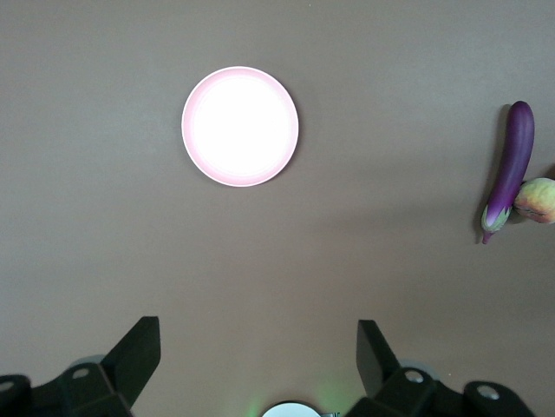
[request] In standard image coordinates, is the x value of the purple eggplant less than half the image width?
[reply] no
[request] To move the purple eggplant to the centre of the picture, should it be slid right or left?
[reply] left
